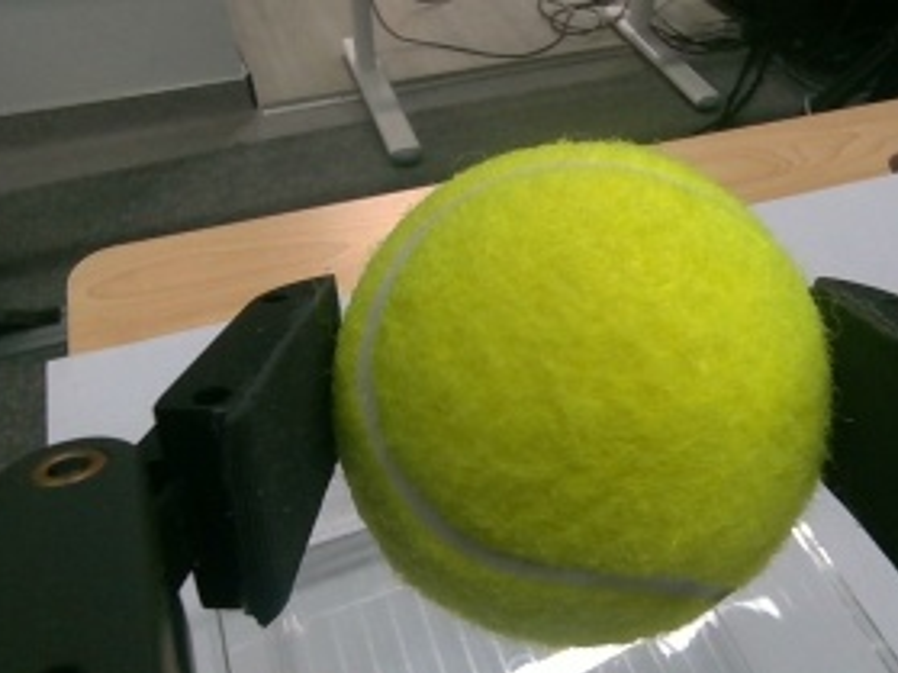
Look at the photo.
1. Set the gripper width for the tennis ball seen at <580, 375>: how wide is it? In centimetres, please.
6.6 centimetres
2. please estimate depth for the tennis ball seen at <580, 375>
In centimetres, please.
8.1 centimetres
